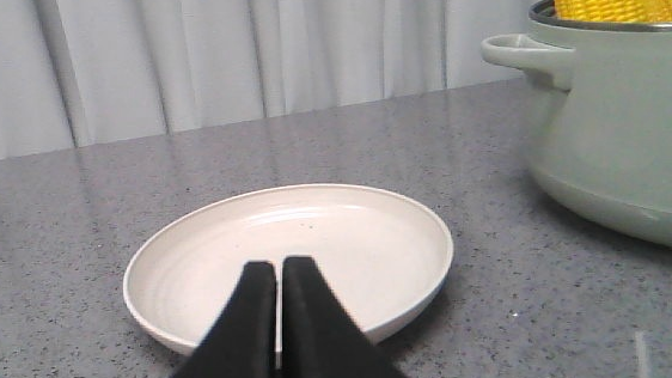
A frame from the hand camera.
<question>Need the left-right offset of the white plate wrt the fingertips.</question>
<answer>right 0.073 m</answer>
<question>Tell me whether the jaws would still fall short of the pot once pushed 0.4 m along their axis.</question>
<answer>no</answer>
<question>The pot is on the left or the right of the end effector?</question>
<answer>right</answer>
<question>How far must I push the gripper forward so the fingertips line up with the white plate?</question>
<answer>0.237 m</answer>
